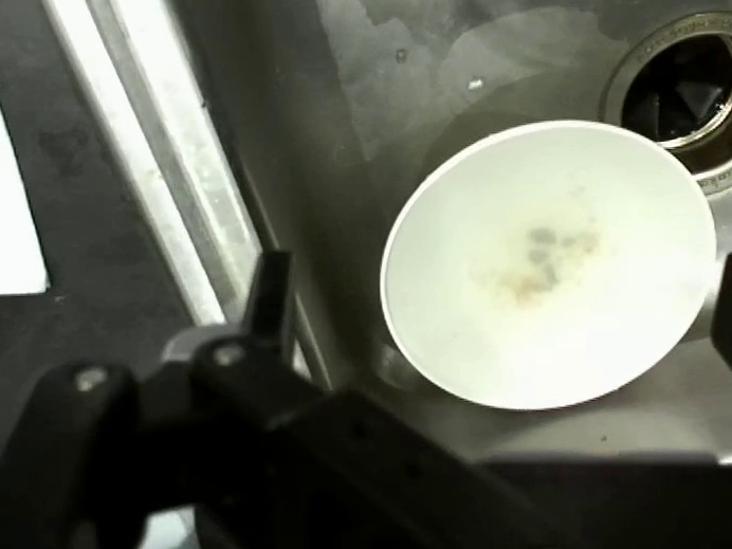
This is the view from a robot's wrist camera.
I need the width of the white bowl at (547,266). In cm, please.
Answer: It measures about 18 cm.
